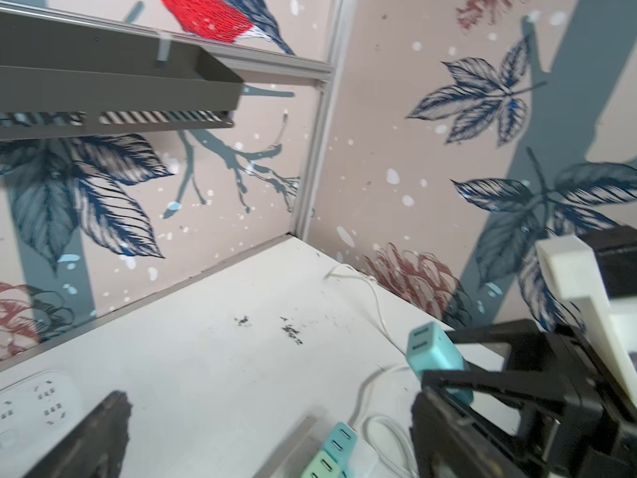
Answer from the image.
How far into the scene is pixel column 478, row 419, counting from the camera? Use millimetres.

It's roughly 239 millimetres from the lens.

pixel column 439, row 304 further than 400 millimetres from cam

Yes

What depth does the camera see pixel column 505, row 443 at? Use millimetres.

The depth is 234 millimetres.

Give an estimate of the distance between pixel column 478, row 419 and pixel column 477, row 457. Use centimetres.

The distance is about 19.1 centimetres.

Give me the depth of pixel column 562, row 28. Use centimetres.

Looks like 53.7 centimetres.

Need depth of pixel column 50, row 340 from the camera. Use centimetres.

Estimated at 46.0 centimetres.

